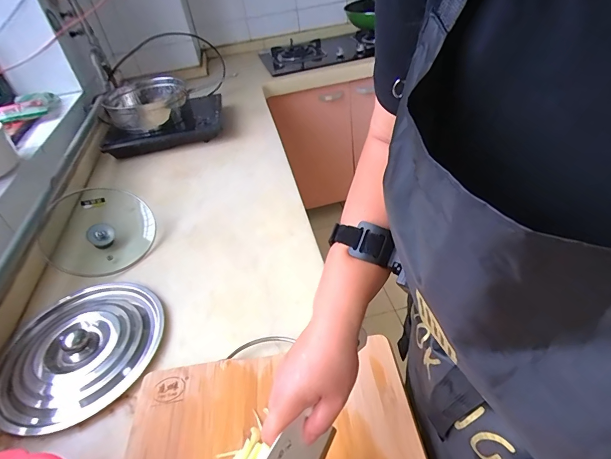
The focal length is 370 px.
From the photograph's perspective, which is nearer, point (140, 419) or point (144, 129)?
point (140, 419)

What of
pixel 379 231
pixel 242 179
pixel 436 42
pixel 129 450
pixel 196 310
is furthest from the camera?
pixel 242 179

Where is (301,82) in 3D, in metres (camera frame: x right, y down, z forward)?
(-0.016, -0.616, 1.568)

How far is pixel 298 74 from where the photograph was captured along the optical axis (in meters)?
1.608

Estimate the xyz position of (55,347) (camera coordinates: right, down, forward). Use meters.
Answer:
(-0.389, 0.184, 0.582)

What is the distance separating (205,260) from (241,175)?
1.025 ft

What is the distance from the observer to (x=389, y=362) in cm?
47.6

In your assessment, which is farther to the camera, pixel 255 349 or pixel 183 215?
pixel 183 215

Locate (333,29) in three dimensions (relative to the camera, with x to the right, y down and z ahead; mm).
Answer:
(144, -1023, 1909)

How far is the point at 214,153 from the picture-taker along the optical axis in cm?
105.6

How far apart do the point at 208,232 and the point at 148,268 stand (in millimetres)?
139

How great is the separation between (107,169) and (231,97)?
1.884 ft

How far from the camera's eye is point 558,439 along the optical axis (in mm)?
143

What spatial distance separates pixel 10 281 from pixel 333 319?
2.061 ft

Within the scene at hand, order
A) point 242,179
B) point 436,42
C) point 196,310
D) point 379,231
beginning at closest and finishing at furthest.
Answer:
1. point 436,42
2. point 379,231
3. point 196,310
4. point 242,179

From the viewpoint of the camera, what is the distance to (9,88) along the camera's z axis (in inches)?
46.84

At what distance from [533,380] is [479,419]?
0.173 meters

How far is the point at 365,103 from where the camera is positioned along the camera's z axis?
1.726m

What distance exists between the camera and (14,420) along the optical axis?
503 mm

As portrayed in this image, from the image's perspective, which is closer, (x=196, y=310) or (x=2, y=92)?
(x=196, y=310)

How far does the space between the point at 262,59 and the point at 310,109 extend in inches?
17.93

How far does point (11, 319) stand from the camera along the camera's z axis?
0.652 meters

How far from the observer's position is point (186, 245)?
0.766m
